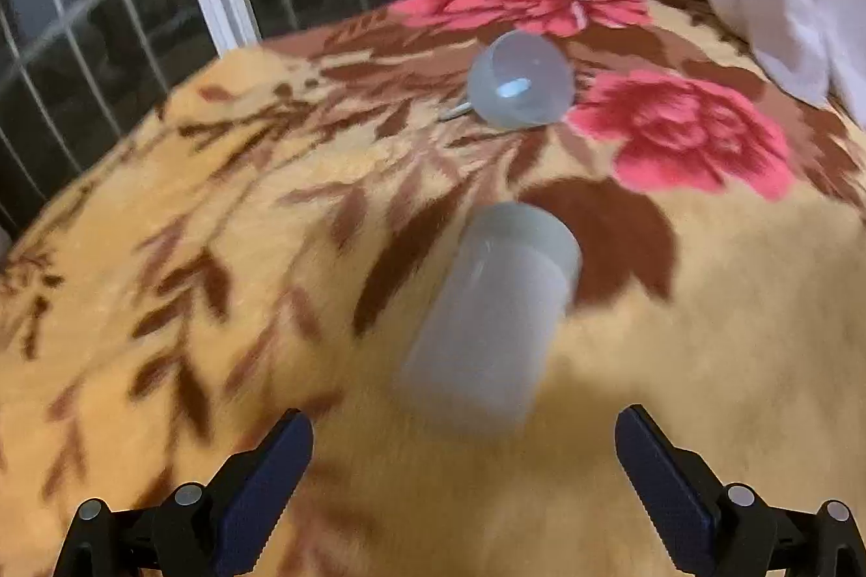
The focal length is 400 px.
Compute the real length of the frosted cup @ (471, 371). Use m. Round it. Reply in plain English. The real-world length of the frosted cup @ (471, 371) comes to approximately 0.09 m.
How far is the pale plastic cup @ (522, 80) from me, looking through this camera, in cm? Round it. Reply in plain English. The pale plastic cup @ (522, 80) appears at a camera distance of 21 cm.
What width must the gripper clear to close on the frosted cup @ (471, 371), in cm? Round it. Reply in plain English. The breadth of the frosted cup @ (471, 371) is about 4 cm.
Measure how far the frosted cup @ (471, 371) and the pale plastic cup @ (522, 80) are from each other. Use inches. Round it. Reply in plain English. The distance of the frosted cup @ (471, 371) from the pale plastic cup @ (522, 80) is about 7 in.
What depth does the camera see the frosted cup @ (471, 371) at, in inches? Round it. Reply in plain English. The distance from the camera to the frosted cup @ (471, 371) is 5 in.
